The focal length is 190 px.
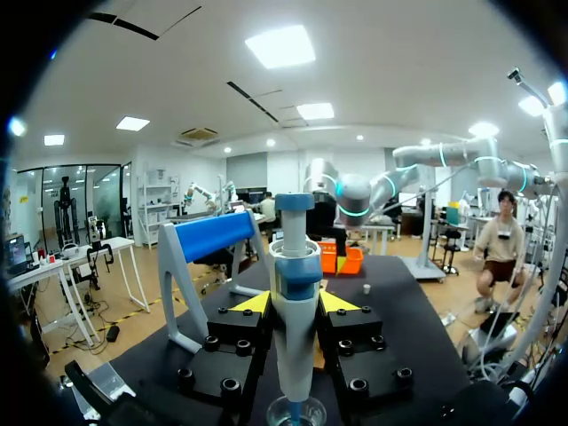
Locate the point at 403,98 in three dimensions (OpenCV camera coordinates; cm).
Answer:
(173.1, -195.1, 210.6)

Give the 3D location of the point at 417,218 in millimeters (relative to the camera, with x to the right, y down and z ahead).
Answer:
(3364, -88, 4311)

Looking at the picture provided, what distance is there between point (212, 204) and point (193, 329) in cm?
276.6

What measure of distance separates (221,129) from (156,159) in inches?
77.59

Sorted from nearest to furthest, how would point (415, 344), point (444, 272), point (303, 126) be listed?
point (415, 344)
point (444, 272)
point (303, 126)

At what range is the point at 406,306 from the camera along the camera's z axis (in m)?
0.439

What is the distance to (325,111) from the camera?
294.4 centimetres

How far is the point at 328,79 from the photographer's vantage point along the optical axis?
195.5 cm

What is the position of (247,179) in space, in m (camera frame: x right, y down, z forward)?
(-1.505, -1.386, 5.944)

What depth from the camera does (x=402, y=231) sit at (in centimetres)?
460.4

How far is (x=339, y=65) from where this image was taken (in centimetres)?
159.3

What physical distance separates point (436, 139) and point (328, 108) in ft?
9.794

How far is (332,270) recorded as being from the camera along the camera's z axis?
28.75 inches

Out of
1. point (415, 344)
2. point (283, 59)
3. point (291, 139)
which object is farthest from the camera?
point (291, 139)

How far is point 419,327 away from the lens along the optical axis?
0.337 meters

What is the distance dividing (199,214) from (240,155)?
3.228 meters

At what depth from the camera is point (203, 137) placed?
391.5 cm

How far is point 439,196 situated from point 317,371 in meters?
6.351

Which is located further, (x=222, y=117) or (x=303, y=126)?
(x=303, y=126)

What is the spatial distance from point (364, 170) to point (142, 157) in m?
6.075

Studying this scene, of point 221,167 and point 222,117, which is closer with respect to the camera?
point 222,117

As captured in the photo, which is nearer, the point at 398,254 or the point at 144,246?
the point at 398,254

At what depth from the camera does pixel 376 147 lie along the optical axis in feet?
16.344
